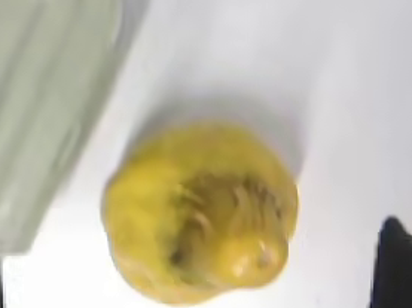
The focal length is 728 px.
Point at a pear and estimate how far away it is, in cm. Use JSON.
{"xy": [203, 213], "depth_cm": 25.9}
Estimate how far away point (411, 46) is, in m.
0.317
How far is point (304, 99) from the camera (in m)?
0.318
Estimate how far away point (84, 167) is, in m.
0.320
